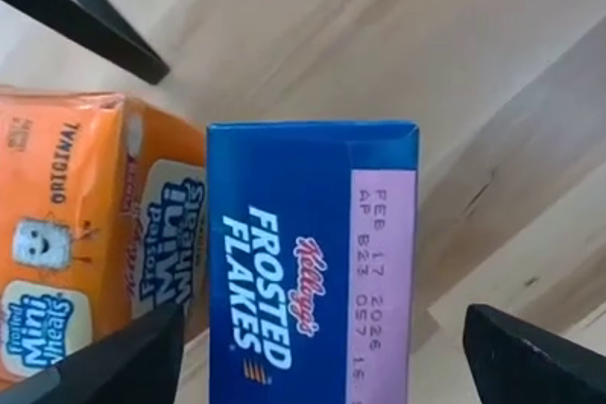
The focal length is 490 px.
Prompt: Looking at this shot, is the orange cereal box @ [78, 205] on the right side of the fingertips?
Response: No

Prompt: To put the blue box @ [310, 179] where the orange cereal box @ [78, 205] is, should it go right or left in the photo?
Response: Left

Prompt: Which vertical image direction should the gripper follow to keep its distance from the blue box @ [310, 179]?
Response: Down

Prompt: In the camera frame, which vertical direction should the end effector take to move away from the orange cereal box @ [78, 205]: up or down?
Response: Down

